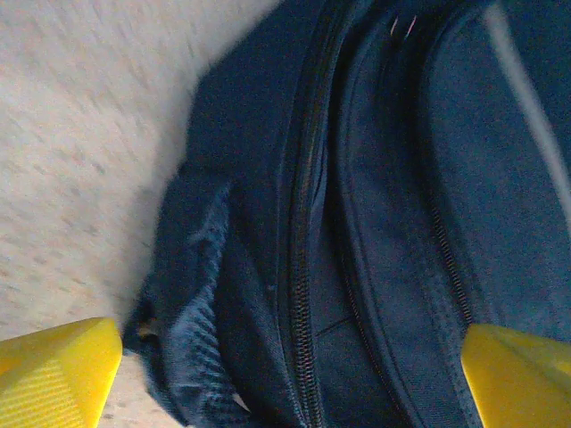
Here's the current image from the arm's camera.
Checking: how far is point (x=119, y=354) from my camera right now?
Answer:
9.5 centimetres
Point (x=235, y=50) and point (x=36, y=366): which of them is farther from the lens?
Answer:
Point (x=235, y=50)
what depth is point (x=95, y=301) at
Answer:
14.7 centimetres
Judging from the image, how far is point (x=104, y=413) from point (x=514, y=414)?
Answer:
15.5 centimetres
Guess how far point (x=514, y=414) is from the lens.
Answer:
7.3 centimetres
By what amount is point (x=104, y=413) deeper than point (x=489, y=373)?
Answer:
6.8 centimetres
